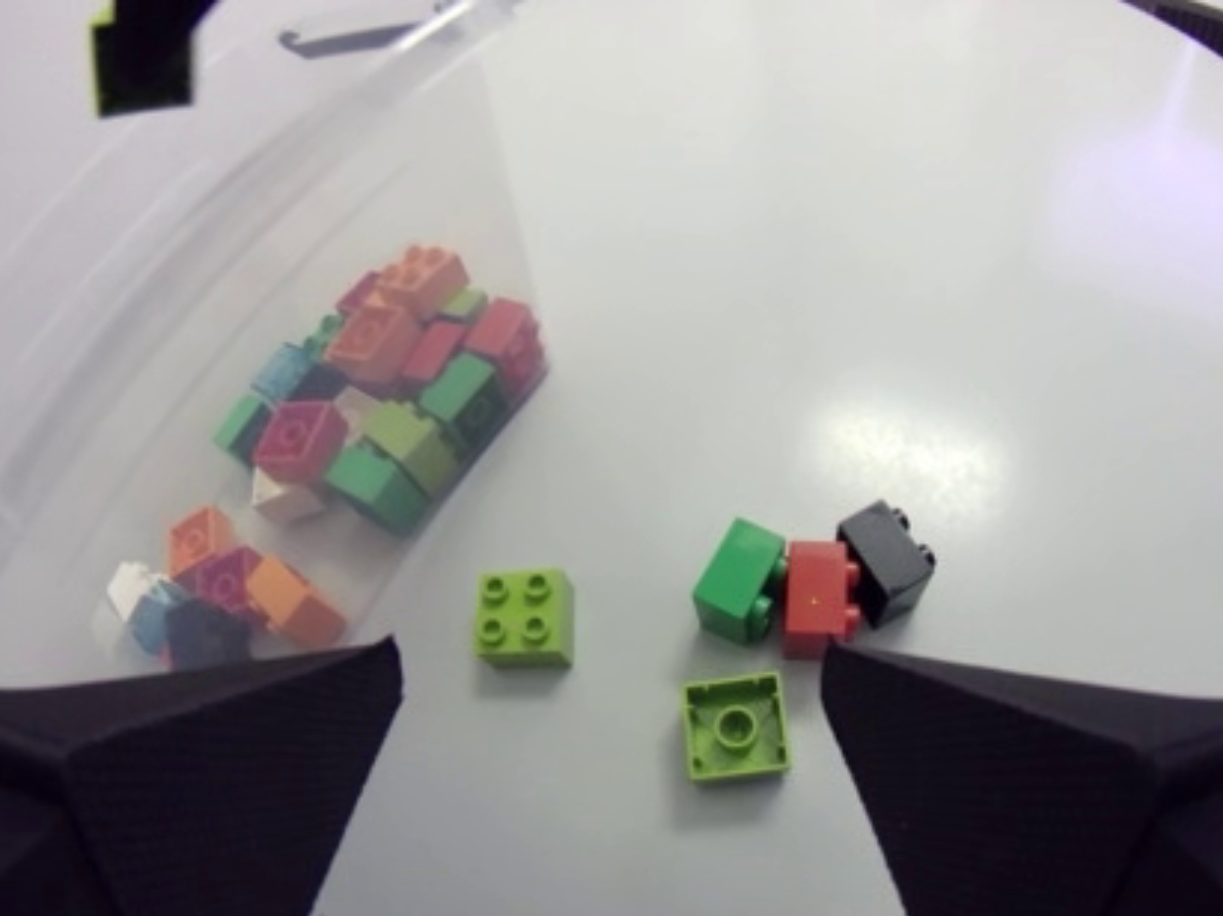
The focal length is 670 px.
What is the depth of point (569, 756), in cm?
22.4
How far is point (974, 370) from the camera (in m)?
0.27
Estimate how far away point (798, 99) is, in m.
0.41
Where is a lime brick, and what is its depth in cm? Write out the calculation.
Location: (525, 620)
Edges: (474, 618), (572, 618)
Size in pixels = 572 - 474 = 98 px
True size: about 3.5 cm
Depth = focal length * true size / size in pixels = 670 * 3.5 / 98 = 23.9 cm
